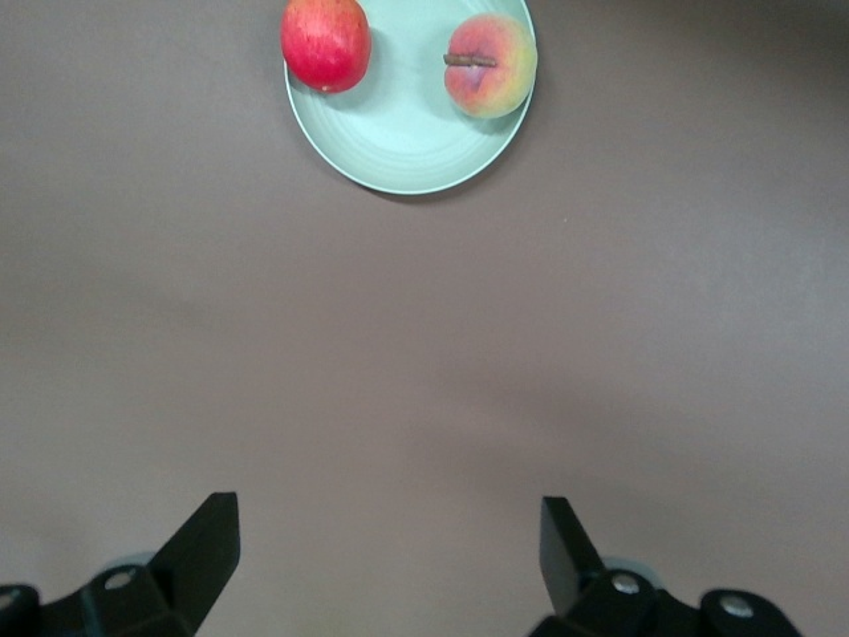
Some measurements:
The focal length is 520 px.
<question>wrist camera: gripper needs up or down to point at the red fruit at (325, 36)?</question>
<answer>up</answer>
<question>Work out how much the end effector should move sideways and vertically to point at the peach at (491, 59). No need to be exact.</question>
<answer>right 7 cm and up 24 cm</answer>
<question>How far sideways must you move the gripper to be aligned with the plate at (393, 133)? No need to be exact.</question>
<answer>left 2 cm</answer>
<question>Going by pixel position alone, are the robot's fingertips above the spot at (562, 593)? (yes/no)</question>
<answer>yes</answer>
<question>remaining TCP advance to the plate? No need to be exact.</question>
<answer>35 cm</answer>
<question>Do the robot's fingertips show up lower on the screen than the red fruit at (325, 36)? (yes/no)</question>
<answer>yes</answer>
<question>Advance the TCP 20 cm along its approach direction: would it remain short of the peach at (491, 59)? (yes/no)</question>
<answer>yes</answer>
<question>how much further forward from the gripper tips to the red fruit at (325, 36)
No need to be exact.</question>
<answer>27 cm</answer>
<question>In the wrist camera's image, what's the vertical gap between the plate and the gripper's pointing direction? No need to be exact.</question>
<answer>up 20 cm</answer>
